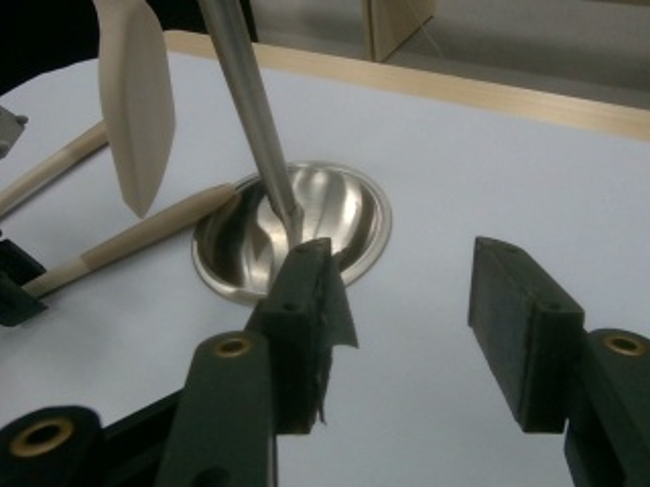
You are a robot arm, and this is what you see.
(1) Which has the lower depth value, the point at (328,126) or the point at (86,348)? Format: JSON
Solution: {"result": "point at (86,348)"}
(2) Which has the lower depth value, the point at (147,86) or the point at (198,248)? Format: JSON
Solution: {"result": "point at (147,86)"}
(3) Which has the lower depth value, the point at (370,195) or the point at (486,43)? Format: JSON
Solution: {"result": "point at (370,195)"}
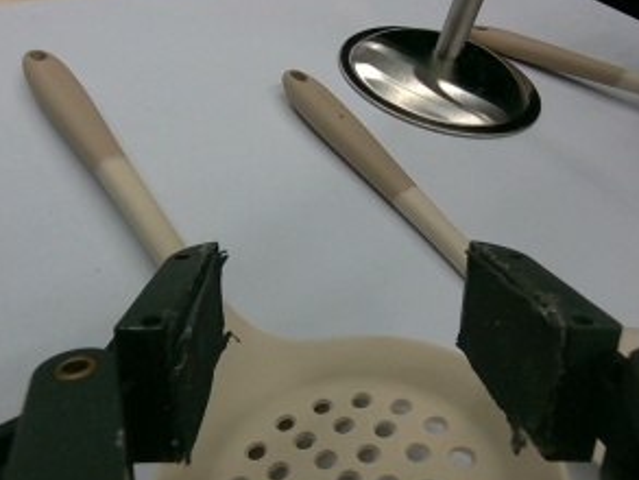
(4) Which has the lower depth value, the point at (81,387) or the point at (637,228)? Format: JSON
Solution: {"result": "point at (81,387)"}
(5) Which has the lower depth value, the point at (469,134) or the point at (315,262)? Format: JSON
Solution: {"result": "point at (315,262)"}
(6) Which has the lower depth value, the point at (424,258) or the point at (517,348)? Format: JSON
Solution: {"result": "point at (517,348)"}
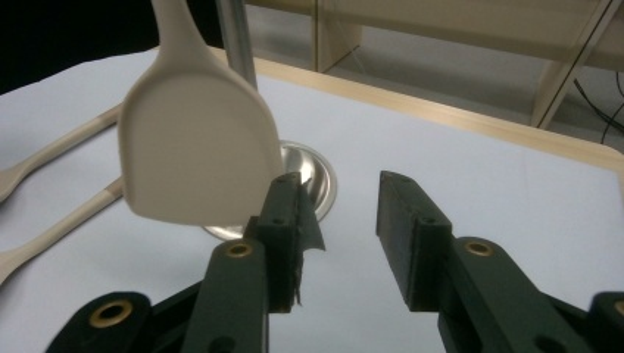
(7) Which has the lower depth value, the point at (477,31) or the point at (455,99)? Format: JSON
Solution: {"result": "point at (477,31)"}
(8) Which has the lower depth value, the point at (339,49) or the point at (365,141)? Format: JSON
Solution: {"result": "point at (365,141)"}
(9) Which has the lower depth value, the point at (508,30) or the point at (284,49)? Format: JSON
Solution: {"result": "point at (508,30)"}
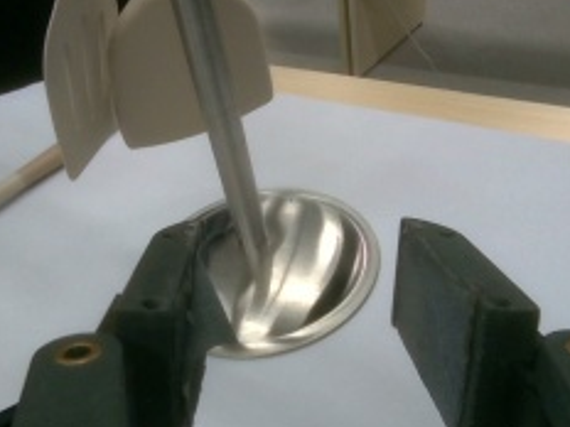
(10) Which has the lower depth value, the point at (1,74) or the point at (143,126)? Format: JSON
Solution: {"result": "point at (143,126)"}
(11) Which has the lower depth value, the point at (276,290) or the point at (109,327)? Format: JSON
Solution: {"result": "point at (109,327)"}
(12) Which has the lower depth value, the point at (217,25) or the point at (364,249)? Format: JSON
Solution: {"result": "point at (217,25)"}
